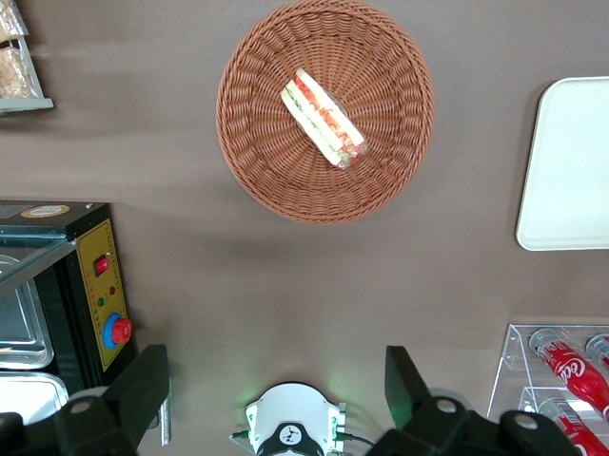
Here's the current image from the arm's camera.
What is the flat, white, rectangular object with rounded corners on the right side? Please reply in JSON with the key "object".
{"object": "tray"}
Tell me the distance from the viewpoint to the spot at 299,28. Report lengths in cm.
~48 centimeters.
From the camera, how far is the sandwich at 324,118 in cm?
~46 centimeters.
What's the camera's distance to the spot at 171,295 in cm?
~66 centimeters.
Any idea how far the spot at 26,21 is from the sandwich at 324,118 in cm?
~44 centimeters.
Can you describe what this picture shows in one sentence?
Looking down on a grey-brown surface, you can see a round wicker basket holding a wrapped sandwich, a white tray, a clear bin of red-labelled bottles, a black and yellow machine with a red knob, some packaged food on a rack, and parts of a robot at the bottom.
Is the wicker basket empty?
No, there is a wrapped sandwich in it.
